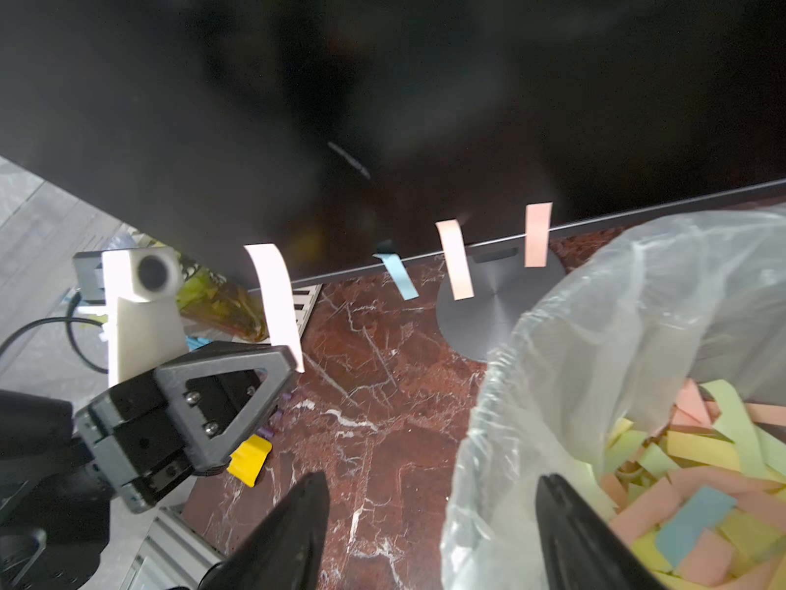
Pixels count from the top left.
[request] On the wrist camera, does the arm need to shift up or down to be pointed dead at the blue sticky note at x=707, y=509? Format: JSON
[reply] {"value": "down"}
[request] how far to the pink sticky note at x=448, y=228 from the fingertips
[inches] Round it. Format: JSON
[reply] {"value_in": 9}
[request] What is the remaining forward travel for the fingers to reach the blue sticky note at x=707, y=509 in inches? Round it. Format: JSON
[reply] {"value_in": 4}
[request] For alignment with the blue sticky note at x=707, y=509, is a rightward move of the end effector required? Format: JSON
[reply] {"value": true}
